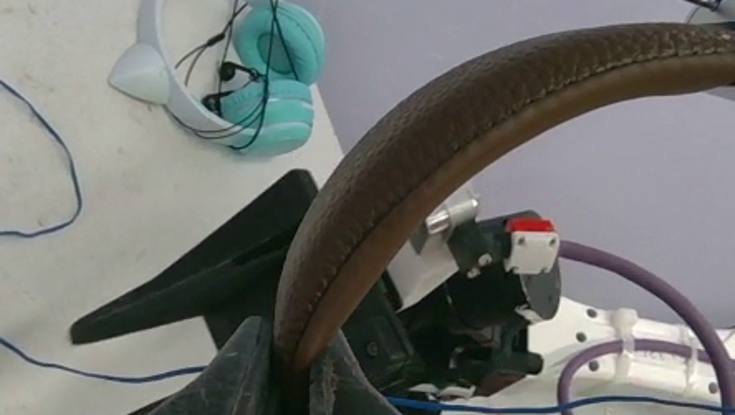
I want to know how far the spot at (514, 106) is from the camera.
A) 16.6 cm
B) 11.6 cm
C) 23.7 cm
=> B
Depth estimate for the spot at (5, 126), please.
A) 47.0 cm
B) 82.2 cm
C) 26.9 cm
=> A
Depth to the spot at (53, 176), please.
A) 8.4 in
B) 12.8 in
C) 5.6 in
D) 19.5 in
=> D
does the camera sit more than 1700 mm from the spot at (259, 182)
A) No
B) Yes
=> A
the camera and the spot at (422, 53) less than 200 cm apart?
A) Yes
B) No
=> A
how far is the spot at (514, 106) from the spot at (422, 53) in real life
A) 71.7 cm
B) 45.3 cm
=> A
